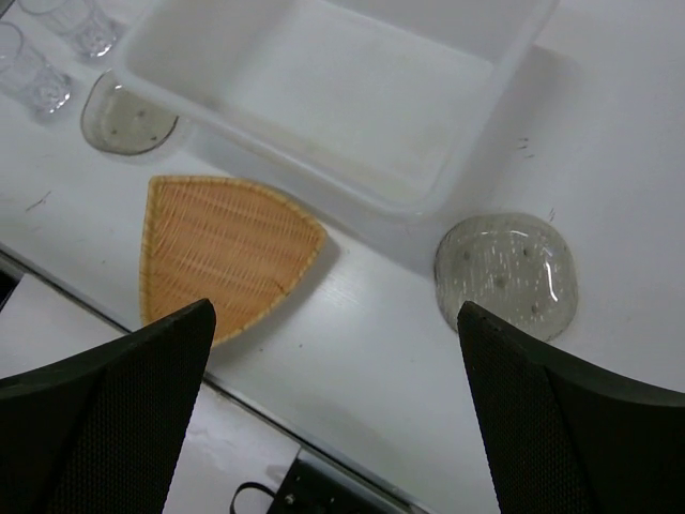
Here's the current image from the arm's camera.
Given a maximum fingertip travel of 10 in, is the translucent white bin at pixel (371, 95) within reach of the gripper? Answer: No.
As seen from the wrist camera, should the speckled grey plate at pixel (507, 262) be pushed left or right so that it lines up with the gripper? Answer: Left.
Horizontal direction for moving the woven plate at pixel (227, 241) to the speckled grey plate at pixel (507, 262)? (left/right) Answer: Right.
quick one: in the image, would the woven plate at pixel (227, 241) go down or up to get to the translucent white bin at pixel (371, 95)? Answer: Up.
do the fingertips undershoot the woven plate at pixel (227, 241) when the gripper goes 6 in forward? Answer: Yes.
